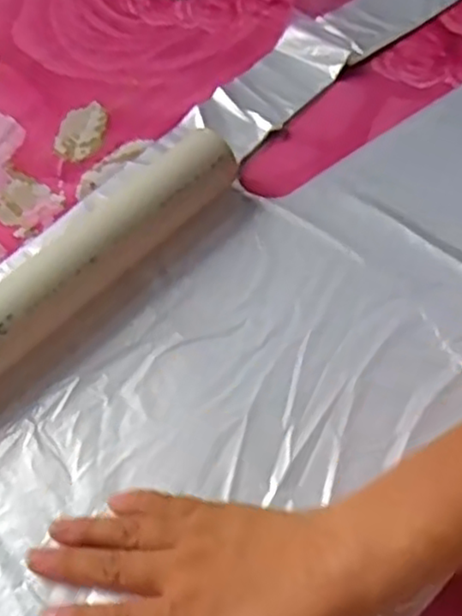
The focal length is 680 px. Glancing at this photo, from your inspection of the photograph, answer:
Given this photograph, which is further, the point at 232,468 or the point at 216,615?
the point at 232,468

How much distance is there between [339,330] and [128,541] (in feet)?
0.560

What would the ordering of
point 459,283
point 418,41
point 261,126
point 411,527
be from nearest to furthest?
point 411,527 < point 459,283 < point 261,126 < point 418,41

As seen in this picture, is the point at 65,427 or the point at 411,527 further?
the point at 65,427

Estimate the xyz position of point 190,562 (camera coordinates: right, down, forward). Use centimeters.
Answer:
(-1.8, 11.5, 29.6)

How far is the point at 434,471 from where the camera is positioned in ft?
0.961

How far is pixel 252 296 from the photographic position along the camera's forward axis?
403 mm

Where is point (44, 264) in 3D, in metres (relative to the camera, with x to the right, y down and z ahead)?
(-0.101, -0.023, 0.365)

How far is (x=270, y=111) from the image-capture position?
480 mm

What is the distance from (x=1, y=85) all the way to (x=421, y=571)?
41.8 cm

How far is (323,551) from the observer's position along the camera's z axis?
0.283 meters

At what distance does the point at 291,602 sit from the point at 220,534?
1.74 inches

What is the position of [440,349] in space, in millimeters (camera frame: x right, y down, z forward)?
(118, 25, 392)

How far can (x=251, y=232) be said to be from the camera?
0.427 meters

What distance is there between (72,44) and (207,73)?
10.6 cm

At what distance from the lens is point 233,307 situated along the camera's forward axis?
1.311 feet

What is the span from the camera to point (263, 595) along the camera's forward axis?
0.919ft

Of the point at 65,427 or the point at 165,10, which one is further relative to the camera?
the point at 165,10

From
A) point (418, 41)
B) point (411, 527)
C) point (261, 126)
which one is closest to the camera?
point (411, 527)

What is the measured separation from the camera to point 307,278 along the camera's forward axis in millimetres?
411

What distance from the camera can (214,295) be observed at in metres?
0.405

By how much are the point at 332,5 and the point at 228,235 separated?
9.01 inches

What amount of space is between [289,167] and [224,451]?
0.202m
